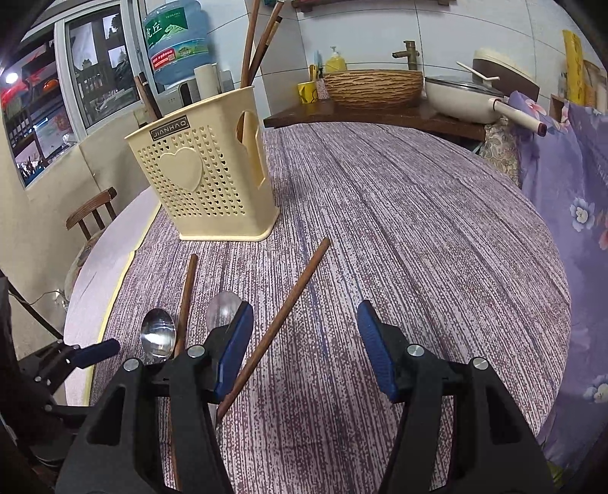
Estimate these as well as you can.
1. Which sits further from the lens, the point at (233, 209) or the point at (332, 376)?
The point at (233, 209)
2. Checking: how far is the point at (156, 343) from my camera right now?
~5.9in
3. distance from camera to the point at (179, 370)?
~2.5in
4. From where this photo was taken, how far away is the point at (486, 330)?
~5.1in
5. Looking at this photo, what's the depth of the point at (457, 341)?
~5.2in
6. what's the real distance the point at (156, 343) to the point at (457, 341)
~9.1in
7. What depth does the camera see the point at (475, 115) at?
~18.0in
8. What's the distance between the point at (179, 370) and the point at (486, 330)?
~7.6in
